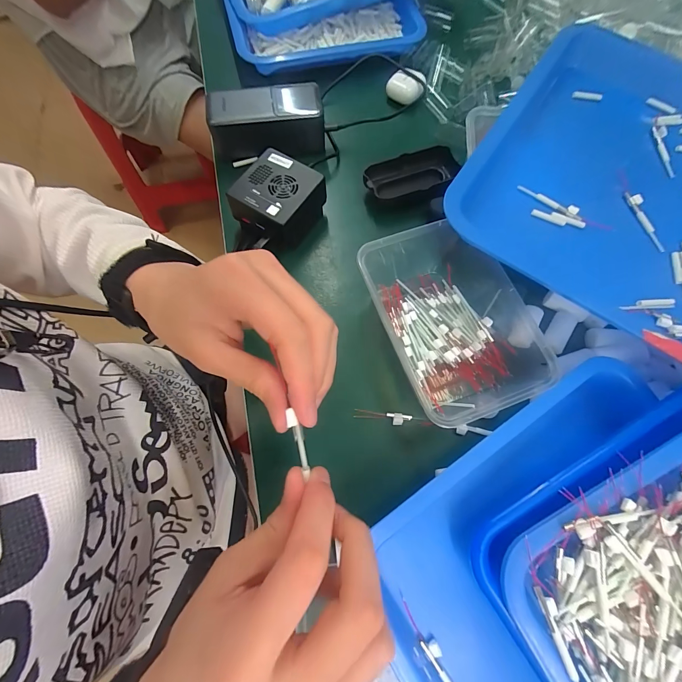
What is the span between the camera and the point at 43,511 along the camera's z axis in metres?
0.185

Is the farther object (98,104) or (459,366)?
(98,104)

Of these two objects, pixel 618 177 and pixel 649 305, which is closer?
pixel 649 305

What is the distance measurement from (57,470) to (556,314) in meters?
0.428

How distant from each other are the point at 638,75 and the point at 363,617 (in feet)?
1.873

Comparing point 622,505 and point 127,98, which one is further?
point 127,98

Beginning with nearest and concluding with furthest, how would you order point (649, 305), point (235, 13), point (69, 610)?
point (69, 610) < point (649, 305) < point (235, 13)

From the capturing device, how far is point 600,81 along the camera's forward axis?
1.194 feet

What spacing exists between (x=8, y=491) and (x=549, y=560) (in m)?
0.326

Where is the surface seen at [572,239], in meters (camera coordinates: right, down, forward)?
(0.212, -0.093, 0.295)

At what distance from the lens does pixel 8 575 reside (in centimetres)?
16.2

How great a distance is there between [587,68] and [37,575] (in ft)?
2.103

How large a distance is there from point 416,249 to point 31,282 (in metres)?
0.350

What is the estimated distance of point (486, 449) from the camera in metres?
0.242

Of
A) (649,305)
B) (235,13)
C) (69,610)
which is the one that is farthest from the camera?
(235,13)

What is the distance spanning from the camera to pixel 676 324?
10.37 inches

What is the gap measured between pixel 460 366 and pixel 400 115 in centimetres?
33.1

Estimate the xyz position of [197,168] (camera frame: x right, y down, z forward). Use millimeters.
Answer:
(-579, -698, 1307)

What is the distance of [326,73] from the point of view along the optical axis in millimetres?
439

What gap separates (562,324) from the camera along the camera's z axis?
0.325 meters

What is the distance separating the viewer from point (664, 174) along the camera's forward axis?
0.323 meters

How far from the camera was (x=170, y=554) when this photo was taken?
34.4cm

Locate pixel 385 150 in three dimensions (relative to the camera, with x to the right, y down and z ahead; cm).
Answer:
(5.9, -25.6, 43.4)
